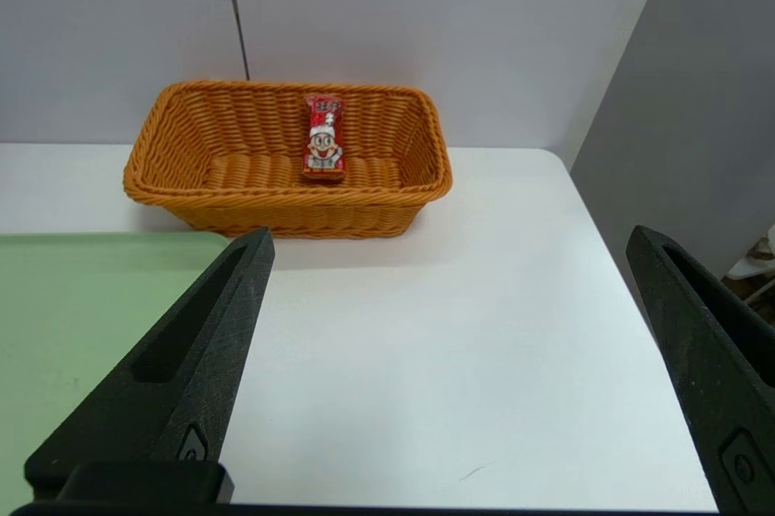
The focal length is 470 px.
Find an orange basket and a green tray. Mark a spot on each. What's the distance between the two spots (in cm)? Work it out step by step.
Orange basket: at (214, 163), depth ≈ 53.7 cm
Green tray: at (58, 298), depth ≈ 41.3 cm
Offset across the image ≈ 17.1 cm
Depth offset = 53.7 - 41.3 = 12.4 cm
Total distance = √(offset across the image² + depth offset²) = √(17.1² + 12.4²) = 21.1 cm
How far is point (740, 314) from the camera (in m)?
0.087
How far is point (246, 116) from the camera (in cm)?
52.9
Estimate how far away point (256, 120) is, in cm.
53.3
